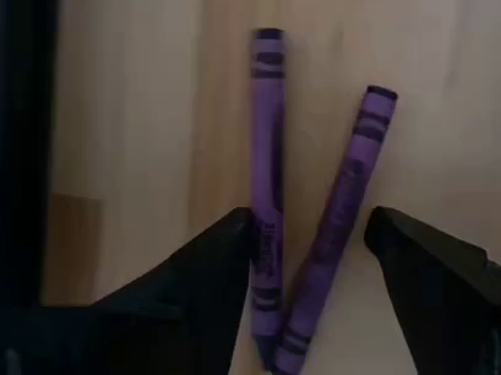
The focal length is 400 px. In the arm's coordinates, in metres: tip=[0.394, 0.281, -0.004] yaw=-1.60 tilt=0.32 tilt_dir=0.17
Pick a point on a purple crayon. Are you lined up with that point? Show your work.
Purple crayon: pixel (338, 219)
Going straight down, the gripper lands at: (325, 227)
Offset right in the picture ≈ 0.003 m
Offset up in the picture ≈ 0.004 m
Picture right, in the arm's axes = (cos(yaw), sin(yaw)) = (cos(-1.60), sin(-1.60)) = (-0.029, -1.000)
Picture up, in the arm's axes = (-sin(yaw), cos(yaw)) = (1.000, -0.029)
Move = offset right × picture right + offset up × picture up = 0.003 × (-0.029, -1.000) + 0.004 × (1.000, -0.029) = (0.004, -0.003) m
Target = tip + move = (0.394, 0.281) + (0.004, -0.003) = (0.398, 0.278) m
Distance to move = √(0.004² + (-0.003)²) = 0.005 m
Lined up (within 0.02 m)? 0.005 < 0.02, so yes
